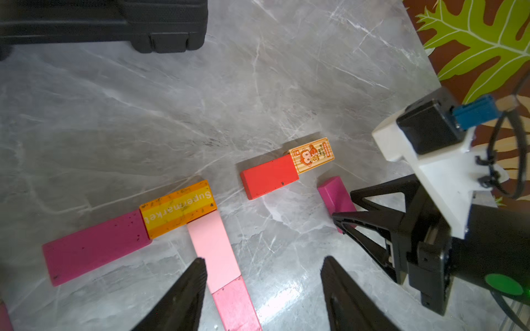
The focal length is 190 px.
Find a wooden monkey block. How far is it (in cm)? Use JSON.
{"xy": [313, 154], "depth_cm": 22.4}
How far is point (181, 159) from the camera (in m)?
0.18
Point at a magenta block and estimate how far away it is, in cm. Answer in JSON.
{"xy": [94, 248], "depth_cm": 13.7}
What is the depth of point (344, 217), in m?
0.20
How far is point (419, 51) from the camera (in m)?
0.39
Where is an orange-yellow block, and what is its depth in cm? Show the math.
Position in the image: (179, 207)
Opposite edges: (172, 193), (184, 224)
Size in the image = sqrt((184 - 172)^2 + (224 - 193)^2) = 33 px
Physical size ≈ 2.8 cm
Depth = focal length * physical size / size in the image = 190 * 2.8 / 33 = 16.1 cm
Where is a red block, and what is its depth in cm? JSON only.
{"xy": [269, 176], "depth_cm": 19.9}
